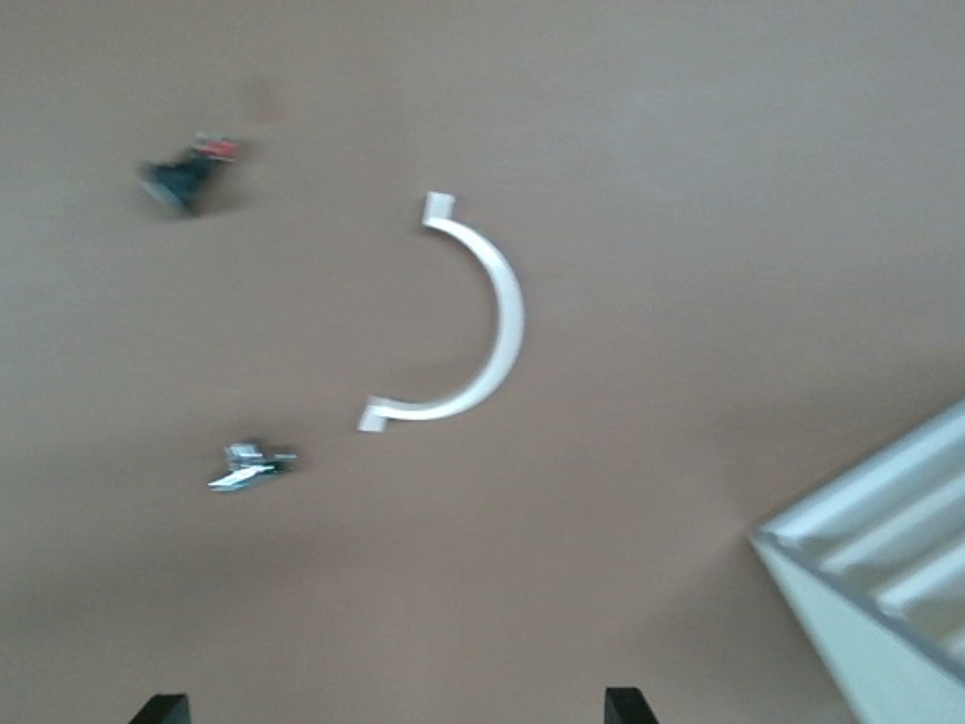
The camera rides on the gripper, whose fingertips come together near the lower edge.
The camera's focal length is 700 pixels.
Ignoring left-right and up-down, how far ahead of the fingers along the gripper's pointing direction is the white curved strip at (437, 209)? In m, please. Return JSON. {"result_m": 0.40}
